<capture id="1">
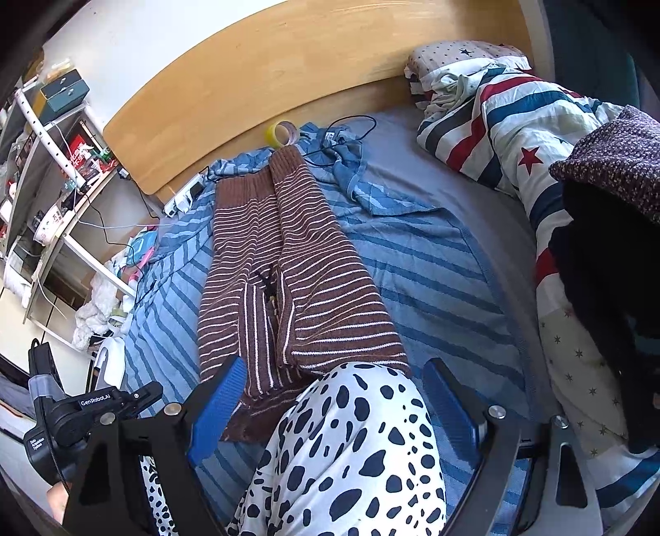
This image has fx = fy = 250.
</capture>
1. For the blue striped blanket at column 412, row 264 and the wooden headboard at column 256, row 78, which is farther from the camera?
the wooden headboard
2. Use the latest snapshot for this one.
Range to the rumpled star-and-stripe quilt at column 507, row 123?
259 mm
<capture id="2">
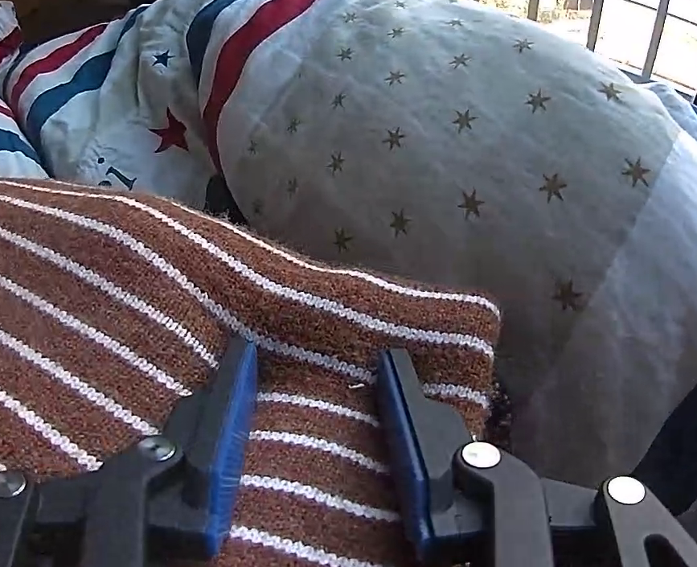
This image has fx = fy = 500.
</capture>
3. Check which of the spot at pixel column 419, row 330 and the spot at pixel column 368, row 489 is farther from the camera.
the spot at pixel column 419, row 330
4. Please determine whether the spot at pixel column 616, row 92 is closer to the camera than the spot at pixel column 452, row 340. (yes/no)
no
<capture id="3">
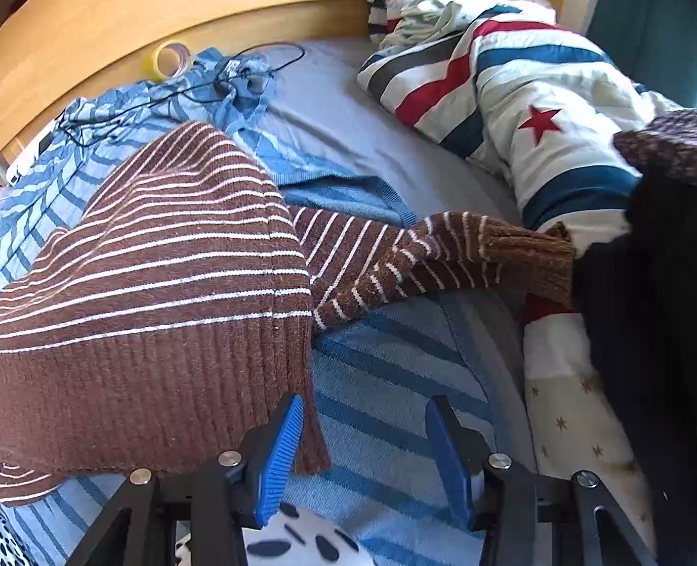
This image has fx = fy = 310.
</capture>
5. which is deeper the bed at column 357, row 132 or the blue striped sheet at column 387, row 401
the bed
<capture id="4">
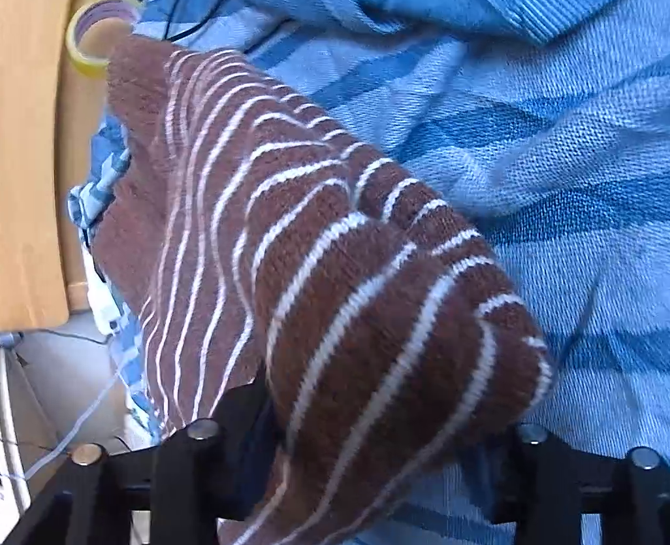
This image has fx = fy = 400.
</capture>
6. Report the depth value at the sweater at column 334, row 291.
84 mm
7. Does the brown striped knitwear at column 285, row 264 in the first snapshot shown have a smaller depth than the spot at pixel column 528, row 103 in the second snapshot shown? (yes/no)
no
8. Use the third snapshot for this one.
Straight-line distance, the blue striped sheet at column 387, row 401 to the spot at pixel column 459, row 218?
132 mm
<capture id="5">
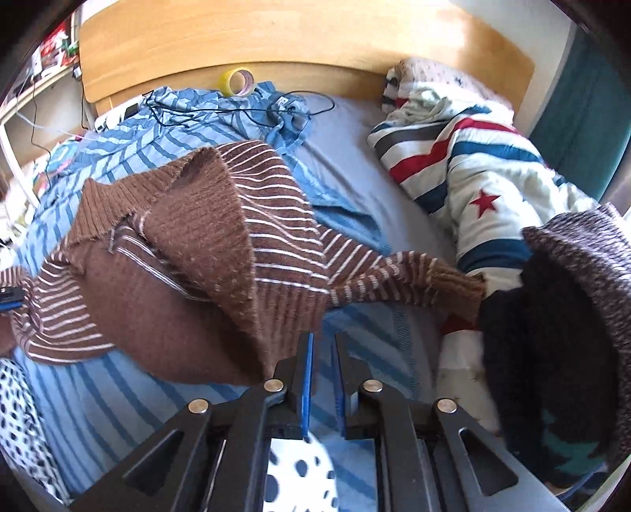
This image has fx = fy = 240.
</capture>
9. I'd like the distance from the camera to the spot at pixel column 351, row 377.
83 mm
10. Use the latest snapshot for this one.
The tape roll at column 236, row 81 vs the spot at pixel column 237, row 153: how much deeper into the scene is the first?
154 mm
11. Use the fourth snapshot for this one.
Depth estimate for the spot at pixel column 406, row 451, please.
86 mm
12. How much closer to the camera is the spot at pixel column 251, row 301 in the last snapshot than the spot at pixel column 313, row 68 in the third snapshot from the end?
265 mm
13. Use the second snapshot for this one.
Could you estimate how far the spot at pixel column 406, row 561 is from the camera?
88 mm
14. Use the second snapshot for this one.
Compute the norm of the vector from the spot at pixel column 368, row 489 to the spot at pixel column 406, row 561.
19 mm
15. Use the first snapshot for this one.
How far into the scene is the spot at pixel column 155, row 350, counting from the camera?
423 mm
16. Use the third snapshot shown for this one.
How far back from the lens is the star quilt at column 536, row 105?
222 mm
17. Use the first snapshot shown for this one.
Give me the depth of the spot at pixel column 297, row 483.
131 mm
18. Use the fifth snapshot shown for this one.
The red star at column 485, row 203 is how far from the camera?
264 mm
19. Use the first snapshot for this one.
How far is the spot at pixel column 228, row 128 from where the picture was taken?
612 mm
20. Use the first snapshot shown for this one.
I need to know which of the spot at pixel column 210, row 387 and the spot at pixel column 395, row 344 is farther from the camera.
the spot at pixel column 395, row 344
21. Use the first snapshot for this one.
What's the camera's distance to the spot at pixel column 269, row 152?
621 mm
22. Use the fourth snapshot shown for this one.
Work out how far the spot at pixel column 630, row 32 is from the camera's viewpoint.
64 mm
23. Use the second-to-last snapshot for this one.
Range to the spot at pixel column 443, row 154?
118 mm
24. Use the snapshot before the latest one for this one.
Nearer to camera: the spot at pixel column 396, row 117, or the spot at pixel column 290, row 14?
the spot at pixel column 396, row 117
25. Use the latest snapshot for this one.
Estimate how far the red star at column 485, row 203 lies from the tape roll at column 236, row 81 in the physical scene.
597 mm
